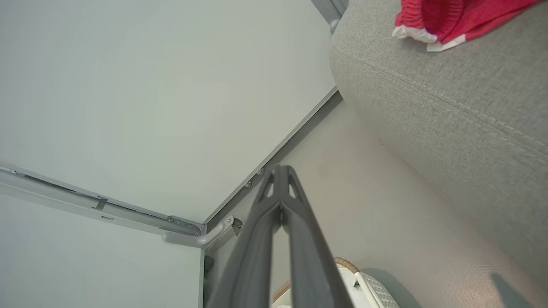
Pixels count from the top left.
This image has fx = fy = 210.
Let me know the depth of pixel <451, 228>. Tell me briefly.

0.384 meters from the camera.

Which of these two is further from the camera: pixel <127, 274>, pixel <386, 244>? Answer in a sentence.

Pixel <127, 274> is more distant.

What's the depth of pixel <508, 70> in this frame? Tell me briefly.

Somewhere near 0.137 meters.

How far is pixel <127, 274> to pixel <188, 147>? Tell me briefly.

Roughly 0.442 meters in a straight line.

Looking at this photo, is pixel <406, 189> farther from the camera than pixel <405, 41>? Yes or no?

yes

